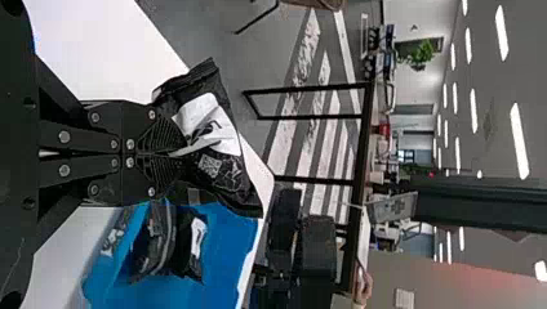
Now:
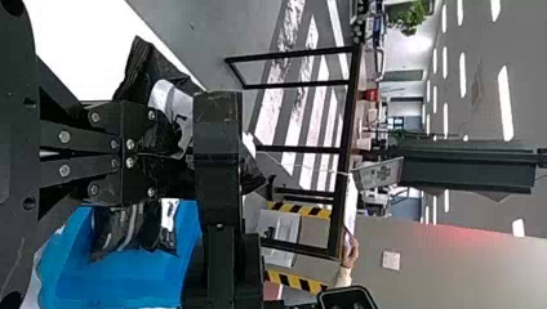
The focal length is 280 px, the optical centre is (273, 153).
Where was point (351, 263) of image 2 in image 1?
[364, 300]
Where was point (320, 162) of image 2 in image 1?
[331, 194]
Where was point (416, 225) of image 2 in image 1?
[429, 263]
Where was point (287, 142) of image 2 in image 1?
[298, 172]
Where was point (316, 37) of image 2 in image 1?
[328, 72]
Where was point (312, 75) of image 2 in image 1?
[324, 108]
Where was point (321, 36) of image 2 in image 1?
[333, 71]
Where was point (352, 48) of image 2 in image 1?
[365, 84]
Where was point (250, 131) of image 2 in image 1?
[263, 161]
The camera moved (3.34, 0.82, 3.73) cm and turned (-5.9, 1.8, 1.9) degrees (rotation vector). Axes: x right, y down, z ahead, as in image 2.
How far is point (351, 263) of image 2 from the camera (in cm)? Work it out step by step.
Match in image 1: (364, 300)
Lens distortion: small
Without the rotation = (364, 300) rotated by (5.9, -1.8, -1.9) degrees = (355, 261)
Parallax in x = 355 - 351 = 4 px, too small to triangulate
Depth by eye ≈ 132.3 cm
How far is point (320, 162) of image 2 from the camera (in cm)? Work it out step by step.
Match in image 1: (331, 194)
Lens distortion: small
Without the rotation = (331, 194) rotated by (5.9, -1.8, -1.9) degrees = (322, 163)
Parallax in x = 322 - 320 = 2 px, too small to triangulate
Depth by eye ≈ 475.0 cm
